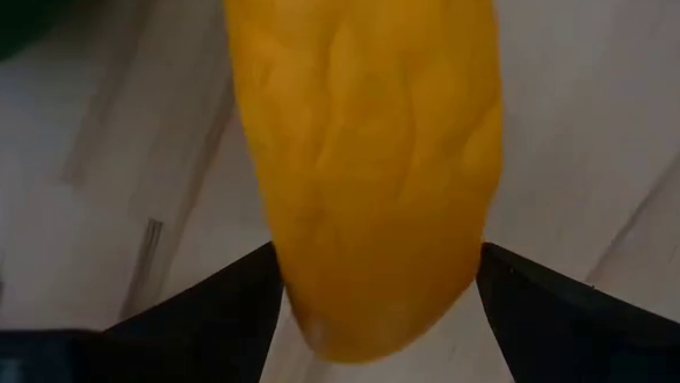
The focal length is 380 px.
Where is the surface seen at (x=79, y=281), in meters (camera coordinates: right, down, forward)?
(-0.088, 0.030, 0.128)

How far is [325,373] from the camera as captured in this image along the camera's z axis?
0.469 ft

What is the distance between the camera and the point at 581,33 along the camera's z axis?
109mm

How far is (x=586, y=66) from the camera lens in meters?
0.112

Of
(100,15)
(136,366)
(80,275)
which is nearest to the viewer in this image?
(136,366)

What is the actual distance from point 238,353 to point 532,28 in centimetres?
11.6

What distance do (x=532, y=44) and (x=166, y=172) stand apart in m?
0.117

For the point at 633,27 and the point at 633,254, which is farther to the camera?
the point at 633,254

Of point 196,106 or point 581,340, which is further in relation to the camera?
point 196,106

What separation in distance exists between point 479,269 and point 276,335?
0.254ft

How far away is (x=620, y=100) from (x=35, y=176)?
18.4cm

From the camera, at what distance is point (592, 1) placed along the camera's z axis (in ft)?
0.351

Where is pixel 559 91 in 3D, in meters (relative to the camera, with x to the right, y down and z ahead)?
(0.068, -0.031, 0.114)

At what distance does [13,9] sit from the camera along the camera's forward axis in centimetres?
7.9

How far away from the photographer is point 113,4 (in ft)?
0.340

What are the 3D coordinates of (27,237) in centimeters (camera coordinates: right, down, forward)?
(-10.0, 1.5, 12.2)

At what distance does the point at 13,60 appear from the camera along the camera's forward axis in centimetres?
10.7

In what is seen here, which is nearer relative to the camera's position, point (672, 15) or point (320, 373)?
point (672, 15)

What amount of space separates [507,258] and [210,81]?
0.095m

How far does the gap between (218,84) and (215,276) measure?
58 millimetres

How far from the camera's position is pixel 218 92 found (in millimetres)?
111

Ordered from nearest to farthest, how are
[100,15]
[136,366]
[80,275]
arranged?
1. [136,366]
2. [100,15]
3. [80,275]

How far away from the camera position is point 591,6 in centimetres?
10.7
